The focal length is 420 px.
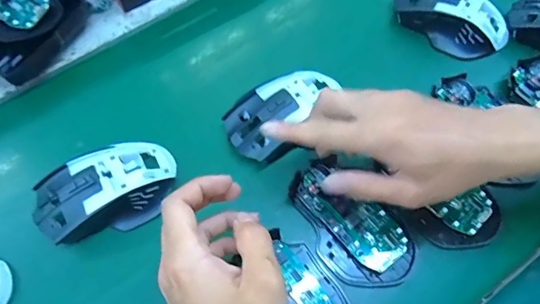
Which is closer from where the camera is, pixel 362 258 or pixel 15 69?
pixel 362 258

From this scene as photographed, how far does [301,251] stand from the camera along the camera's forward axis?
33.5 centimetres

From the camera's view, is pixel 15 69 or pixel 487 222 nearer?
pixel 487 222

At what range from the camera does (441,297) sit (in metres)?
0.367

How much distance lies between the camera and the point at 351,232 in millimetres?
336

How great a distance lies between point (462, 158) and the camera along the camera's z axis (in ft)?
0.887

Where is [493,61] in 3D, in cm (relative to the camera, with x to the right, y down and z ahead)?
(22.3, -8.9, 42.2)

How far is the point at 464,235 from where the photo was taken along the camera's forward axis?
34.0cm

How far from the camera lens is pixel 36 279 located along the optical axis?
333 millimetres

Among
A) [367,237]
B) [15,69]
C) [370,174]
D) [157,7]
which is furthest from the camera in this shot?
[157,7]

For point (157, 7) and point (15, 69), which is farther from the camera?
point (157, 7)

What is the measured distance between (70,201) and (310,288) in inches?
7.80

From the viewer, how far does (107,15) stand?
460 millimetres

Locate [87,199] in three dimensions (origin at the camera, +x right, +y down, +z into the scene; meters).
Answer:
(-0.142, 0.038, 0.329)

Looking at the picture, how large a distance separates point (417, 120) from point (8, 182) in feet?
1.118

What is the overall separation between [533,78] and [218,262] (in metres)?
0.341

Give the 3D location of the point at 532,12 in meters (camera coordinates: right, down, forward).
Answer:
(0.265, -0.140, 0.429)

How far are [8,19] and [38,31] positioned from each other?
28 mm

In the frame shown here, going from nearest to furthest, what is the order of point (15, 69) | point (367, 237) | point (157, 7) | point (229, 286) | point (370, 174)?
point (229, 286)
point (370, 174)
point (367, 237)
point (15, 69)
point (157, 7)

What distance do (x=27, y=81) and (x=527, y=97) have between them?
0.478 metres

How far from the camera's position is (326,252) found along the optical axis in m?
0.336

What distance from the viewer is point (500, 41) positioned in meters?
0.423

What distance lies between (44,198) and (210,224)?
0.156 meters
